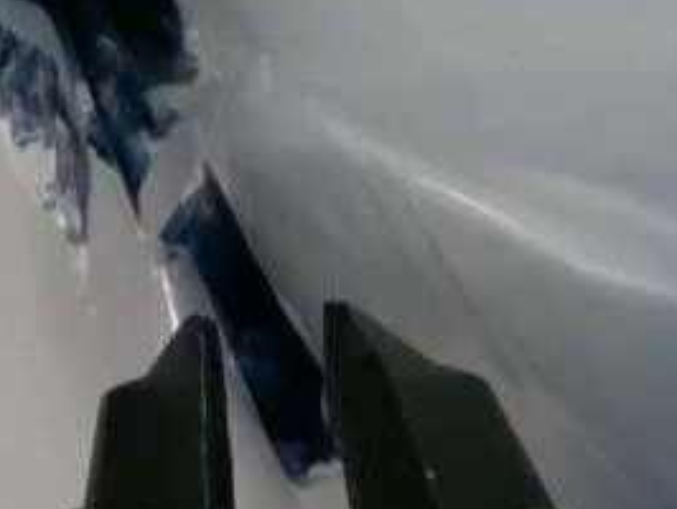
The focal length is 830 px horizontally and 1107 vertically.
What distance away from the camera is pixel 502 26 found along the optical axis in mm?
119

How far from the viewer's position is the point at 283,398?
14.3 centimetres

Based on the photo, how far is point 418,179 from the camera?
0.14m

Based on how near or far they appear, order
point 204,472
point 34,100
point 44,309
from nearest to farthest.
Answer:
point 204,472 → point 34,100 → point 44,309

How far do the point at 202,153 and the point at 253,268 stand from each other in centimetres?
1.8

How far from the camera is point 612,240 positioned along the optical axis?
0.12m

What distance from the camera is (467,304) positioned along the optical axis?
137mm

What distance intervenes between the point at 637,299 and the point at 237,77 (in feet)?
0.23

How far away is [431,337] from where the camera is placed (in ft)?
0.47

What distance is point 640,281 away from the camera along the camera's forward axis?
120 mm

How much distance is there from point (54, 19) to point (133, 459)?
74 mm

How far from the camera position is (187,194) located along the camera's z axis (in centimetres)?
14.1

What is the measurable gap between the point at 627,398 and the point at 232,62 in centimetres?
7.5

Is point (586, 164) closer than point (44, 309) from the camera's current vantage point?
Yes

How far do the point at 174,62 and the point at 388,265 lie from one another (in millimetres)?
46

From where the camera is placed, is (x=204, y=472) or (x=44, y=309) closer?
(x=204, y=472)

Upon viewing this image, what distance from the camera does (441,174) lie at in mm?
133

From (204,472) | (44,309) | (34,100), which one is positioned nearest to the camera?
(204,472)

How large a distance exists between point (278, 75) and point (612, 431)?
67 mm

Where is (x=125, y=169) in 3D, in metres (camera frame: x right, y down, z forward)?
(-0.037, -0.011, 0.141)

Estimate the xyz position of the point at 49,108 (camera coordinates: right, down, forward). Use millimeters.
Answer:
(-50, -19, 140)

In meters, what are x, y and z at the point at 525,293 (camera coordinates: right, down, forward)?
(0.027, 0.005, 0.131)
